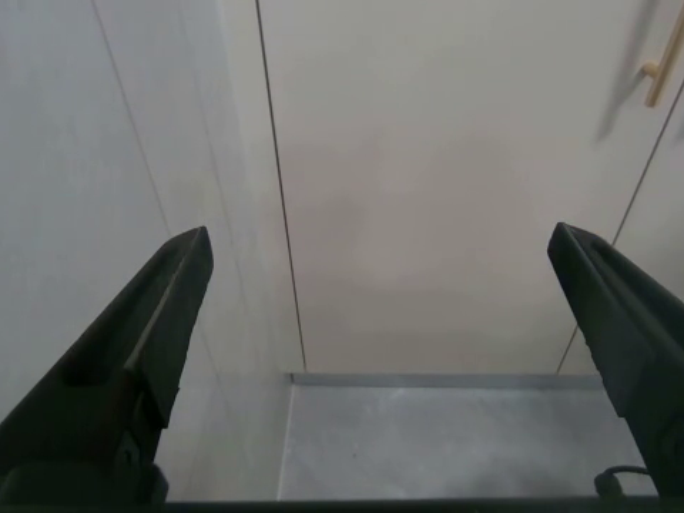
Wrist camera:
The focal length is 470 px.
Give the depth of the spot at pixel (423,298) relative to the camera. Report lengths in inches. It's 24.4 inches away.
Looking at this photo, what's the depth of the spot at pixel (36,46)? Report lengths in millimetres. Around 167 millimetres.
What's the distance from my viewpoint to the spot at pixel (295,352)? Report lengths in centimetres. The camera is 70.2 centimetres from the spot at pixel (295,352).
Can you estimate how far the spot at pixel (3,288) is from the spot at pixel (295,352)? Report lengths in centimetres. Estimated: 56.6 centimetres.
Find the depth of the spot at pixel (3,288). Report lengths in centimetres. I'd say 15.4 centimetres.
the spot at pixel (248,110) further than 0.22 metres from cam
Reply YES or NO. YES
